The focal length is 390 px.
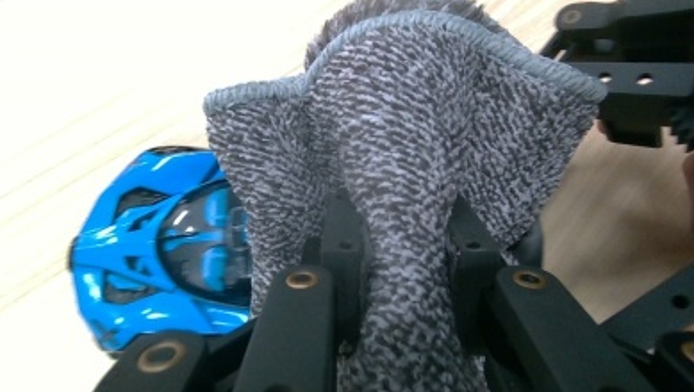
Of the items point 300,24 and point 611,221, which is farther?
point 300,24

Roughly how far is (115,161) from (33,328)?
2.53 inches

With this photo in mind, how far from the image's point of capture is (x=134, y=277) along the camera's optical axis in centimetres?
11.6

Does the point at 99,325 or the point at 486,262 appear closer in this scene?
the point at 486,262

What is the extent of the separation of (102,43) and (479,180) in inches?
6.95

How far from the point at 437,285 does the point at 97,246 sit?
106 millimetres

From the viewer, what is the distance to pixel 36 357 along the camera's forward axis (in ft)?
0.423

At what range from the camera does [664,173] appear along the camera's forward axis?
0.550 feet

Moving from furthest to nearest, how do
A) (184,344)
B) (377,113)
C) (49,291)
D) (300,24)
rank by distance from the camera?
(300,24)
(49,291)
(377,113)
(184,344)

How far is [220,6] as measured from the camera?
0.187m

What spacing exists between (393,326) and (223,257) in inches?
2.57

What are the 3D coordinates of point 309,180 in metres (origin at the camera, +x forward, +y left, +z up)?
(0.093, 0.009, 0.004)

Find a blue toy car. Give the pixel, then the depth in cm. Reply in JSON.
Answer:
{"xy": [161, 255], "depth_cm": 11.7}

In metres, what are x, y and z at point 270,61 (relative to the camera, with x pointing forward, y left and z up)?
(0.177, 0.035, 0.061)

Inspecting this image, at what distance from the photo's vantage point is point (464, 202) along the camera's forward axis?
8.6cm

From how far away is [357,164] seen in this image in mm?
81

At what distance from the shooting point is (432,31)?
8.4 cm

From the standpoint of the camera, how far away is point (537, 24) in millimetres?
196
